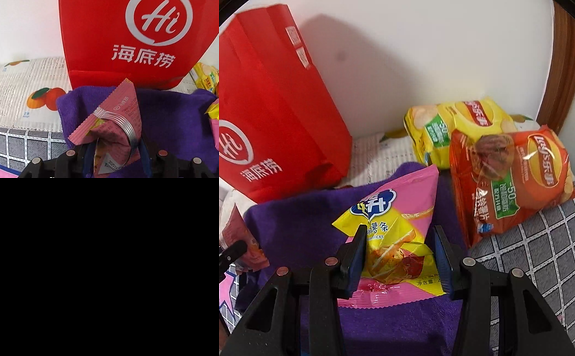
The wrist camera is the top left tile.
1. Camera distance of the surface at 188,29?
about 11.5 centimetres
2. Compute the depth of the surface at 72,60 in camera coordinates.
about 16.4 centimetres
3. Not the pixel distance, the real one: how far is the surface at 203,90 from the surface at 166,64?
about 17.3 centimetres
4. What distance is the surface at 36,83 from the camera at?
about 21.6 centimetres
